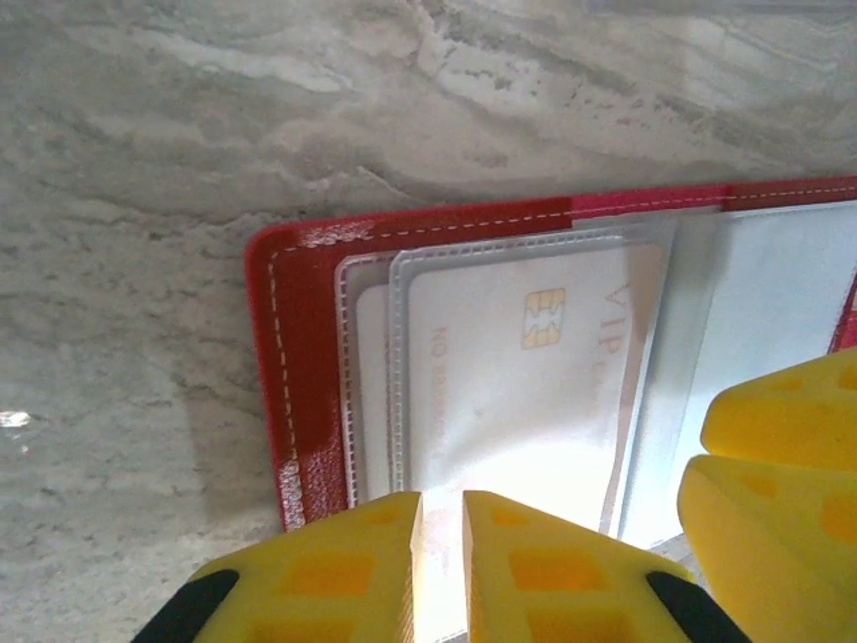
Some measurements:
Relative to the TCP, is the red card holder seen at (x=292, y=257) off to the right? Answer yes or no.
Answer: no
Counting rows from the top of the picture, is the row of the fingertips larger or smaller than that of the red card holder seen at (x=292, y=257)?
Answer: larger
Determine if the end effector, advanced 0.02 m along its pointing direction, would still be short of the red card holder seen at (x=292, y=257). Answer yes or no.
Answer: no
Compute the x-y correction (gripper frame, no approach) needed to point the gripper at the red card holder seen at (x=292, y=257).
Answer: left 0.023 m / up 0.046 m
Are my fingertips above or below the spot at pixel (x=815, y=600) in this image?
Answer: above
